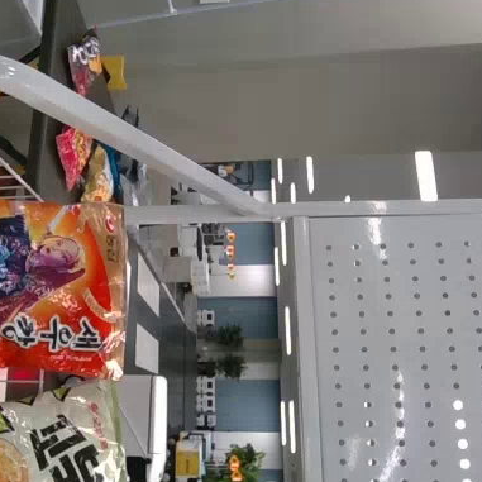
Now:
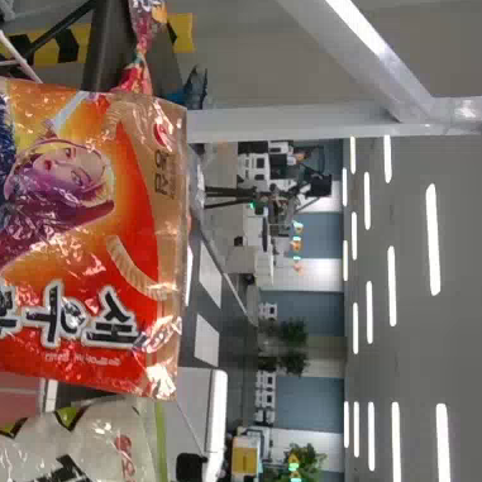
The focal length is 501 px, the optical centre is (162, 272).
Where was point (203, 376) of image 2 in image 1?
[144, 382]
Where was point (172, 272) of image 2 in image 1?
[119, 305]
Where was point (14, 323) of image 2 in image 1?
[34, 339]
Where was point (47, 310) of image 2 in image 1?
[51, 332]
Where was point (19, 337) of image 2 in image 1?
[37, 347]
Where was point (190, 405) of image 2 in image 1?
[133, 410]
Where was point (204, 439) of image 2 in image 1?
[147, 442]
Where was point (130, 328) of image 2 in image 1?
[96, 339]
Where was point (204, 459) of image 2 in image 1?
[148, 461]
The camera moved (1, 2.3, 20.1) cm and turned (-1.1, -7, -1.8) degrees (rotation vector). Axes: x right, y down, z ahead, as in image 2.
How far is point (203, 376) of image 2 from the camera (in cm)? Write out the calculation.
Same point in image 1: (144, 382)
Lens distortion: small
Corrected for the turn = (144, 382) rotated by (1.1, 7, 1.8) degrees = (202, 373)
Parallax in y = 373 − 376 = -3 px, too small to triangulate
Depth by eye ≈ 322.0 cm
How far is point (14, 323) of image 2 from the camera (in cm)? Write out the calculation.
Same point in image 1: (34, 339)
Lens distortion: small
Corrected for the turn = (34, 339) rotated by (1.1, 7, 1.8) degrees = (96, 325)
Parallax in x = 96 − 14 = 82 px
Pixels from centre = 96 − 162 = -66 px
Depth = (focal length × move right − pixels from centre × move ahead) / parallax = (501 × 1 − (-66) × 20.1) / 82 = (501 − (-1326.6)) / 82 = 1827.6 / 82 = 22.3 cm
